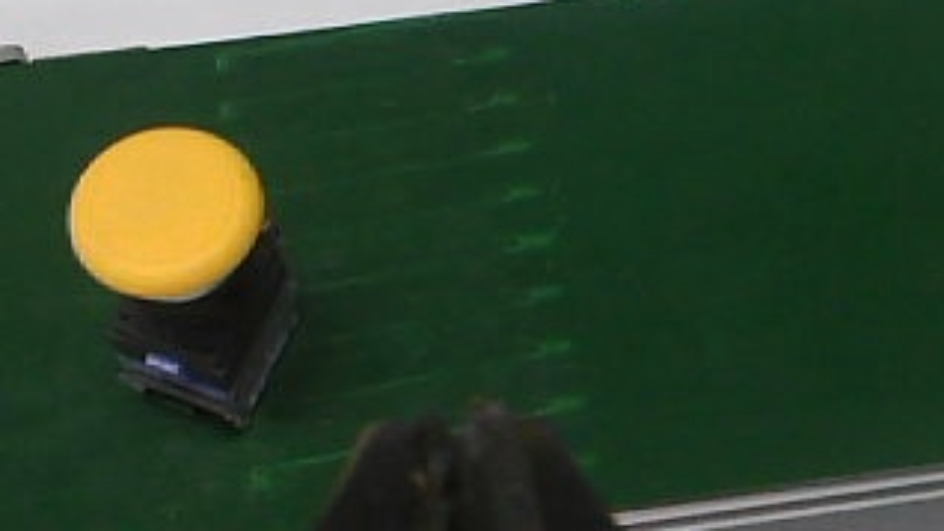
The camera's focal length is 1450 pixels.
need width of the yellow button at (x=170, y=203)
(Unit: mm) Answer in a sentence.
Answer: Measured across, the yellow button at (x=170, y=203) comes to 38mm.
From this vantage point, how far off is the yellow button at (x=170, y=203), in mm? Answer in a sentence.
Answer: The distance between the lens and the yellow button at (x=170, y=203) is 291mm.
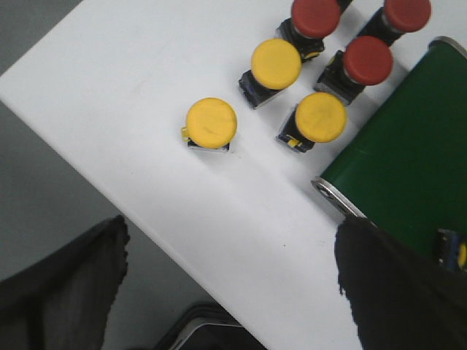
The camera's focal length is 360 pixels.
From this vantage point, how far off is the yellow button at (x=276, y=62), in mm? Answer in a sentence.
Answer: The distance between the lens and the yellow button at (x=276, y=62) is 266mm.
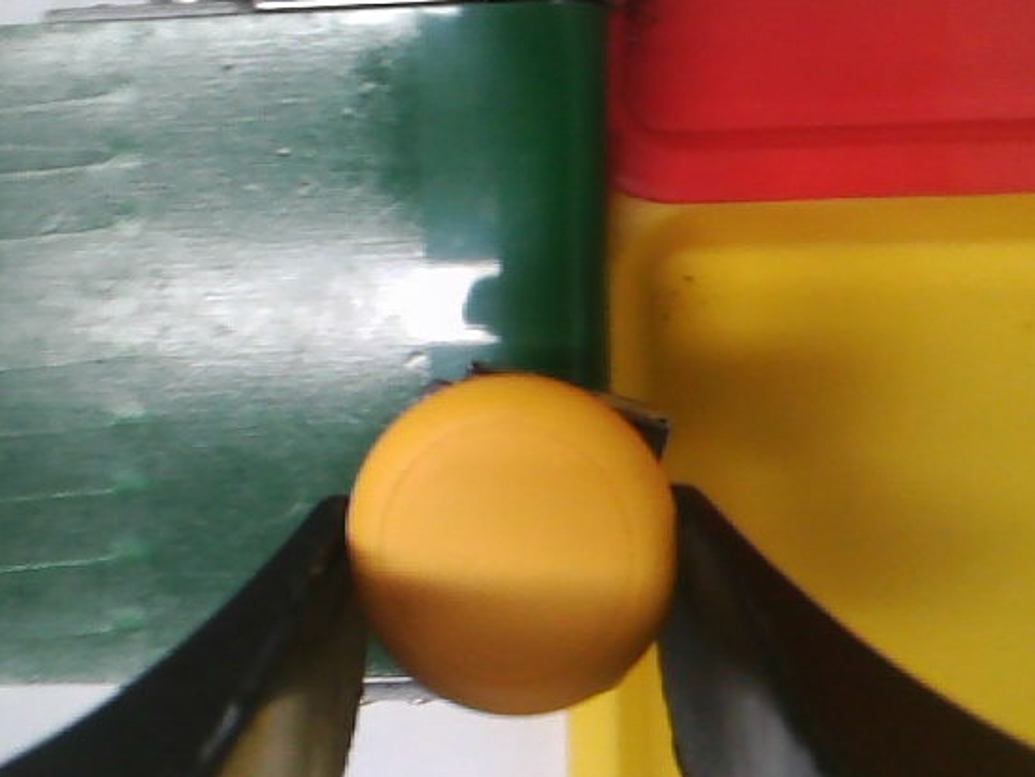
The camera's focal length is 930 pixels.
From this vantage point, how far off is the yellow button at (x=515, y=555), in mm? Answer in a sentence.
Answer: The distance between the lens and the yellow button at (x=515, y=555) is 98mm.
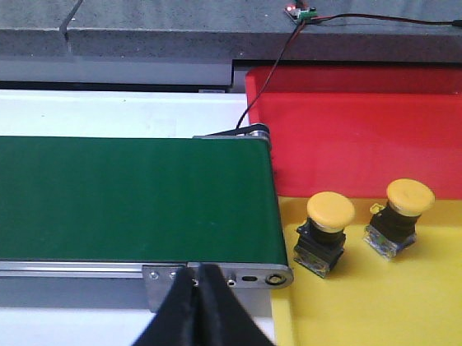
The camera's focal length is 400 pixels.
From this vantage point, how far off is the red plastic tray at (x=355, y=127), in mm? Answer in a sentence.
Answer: The distance between the lens and the red plastic tray at (x=355, y=127) is 535mm.
